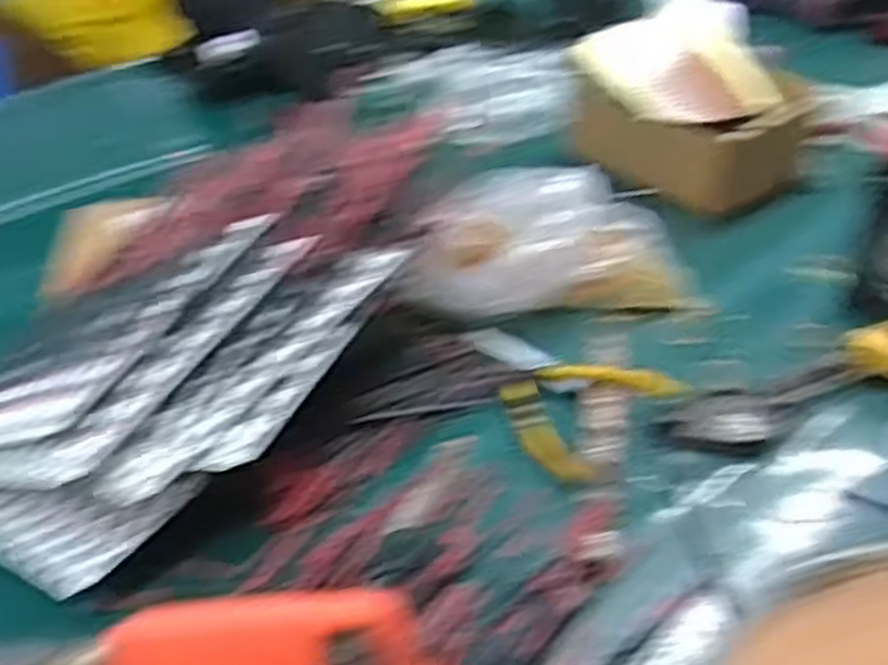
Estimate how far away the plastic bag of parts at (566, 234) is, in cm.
77.3
